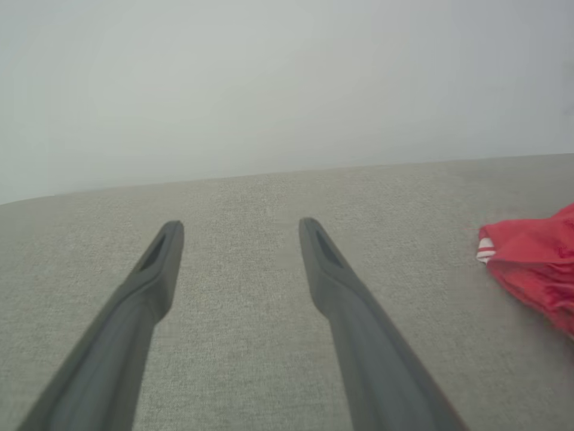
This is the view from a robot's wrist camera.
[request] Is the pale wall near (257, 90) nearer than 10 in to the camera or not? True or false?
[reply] false
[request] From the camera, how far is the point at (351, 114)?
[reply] about 24.0 in
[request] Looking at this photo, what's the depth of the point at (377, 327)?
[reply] about 2.7 in
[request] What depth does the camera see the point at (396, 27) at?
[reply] about 21.0 in
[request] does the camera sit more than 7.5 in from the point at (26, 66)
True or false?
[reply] true
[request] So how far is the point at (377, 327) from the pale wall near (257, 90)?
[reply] about 22.2 in
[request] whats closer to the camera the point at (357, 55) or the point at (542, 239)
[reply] the point at (542, 239)
